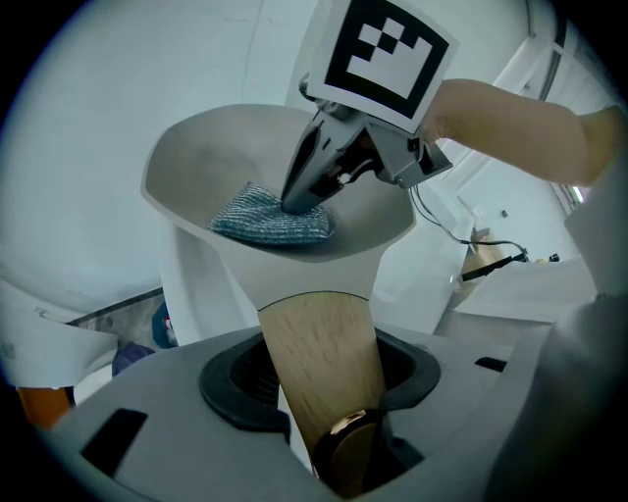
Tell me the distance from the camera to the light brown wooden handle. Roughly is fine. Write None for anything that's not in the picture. 70mm
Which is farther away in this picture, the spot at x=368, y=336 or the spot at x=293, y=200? The spot at x=293, y=200
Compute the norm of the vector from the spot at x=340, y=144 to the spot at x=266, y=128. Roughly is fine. 223mm
